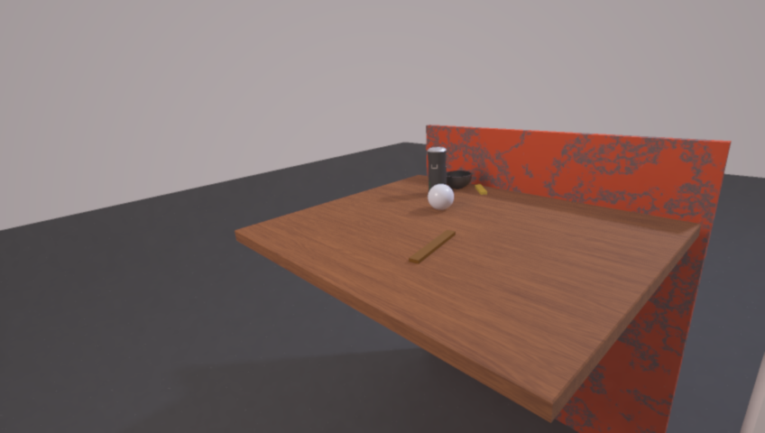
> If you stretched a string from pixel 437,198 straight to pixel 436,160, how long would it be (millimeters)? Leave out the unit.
168
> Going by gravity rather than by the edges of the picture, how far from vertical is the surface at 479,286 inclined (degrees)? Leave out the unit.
90
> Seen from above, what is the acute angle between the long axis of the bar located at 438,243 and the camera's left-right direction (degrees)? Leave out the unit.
55
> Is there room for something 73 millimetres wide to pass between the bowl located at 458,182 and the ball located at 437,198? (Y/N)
Y
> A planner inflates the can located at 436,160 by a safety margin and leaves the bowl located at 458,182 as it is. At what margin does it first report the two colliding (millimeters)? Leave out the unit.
12
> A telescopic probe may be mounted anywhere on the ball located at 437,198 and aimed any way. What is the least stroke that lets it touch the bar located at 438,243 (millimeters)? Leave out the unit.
137
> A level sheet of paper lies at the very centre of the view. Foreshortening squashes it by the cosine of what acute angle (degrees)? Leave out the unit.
71
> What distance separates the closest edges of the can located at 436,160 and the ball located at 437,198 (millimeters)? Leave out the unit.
90
